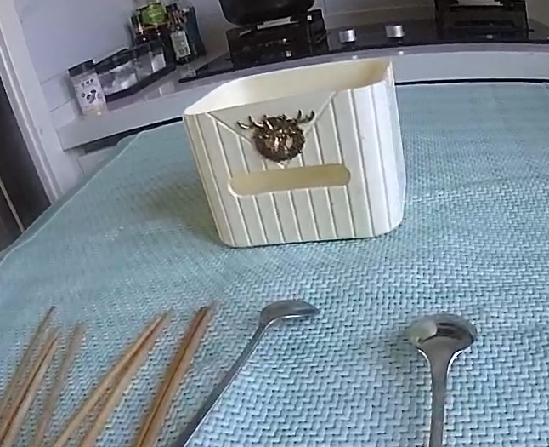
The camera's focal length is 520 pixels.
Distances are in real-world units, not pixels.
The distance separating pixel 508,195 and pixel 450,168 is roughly 4 inches.
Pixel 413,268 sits 14 inches from the camera.
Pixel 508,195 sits 17 inches from the camera.
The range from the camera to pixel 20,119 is 38 inches.
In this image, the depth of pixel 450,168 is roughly 21 inches.
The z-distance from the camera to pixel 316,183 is 16 inches.
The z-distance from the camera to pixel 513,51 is 30 inches.
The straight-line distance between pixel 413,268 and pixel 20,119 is 35 inches.
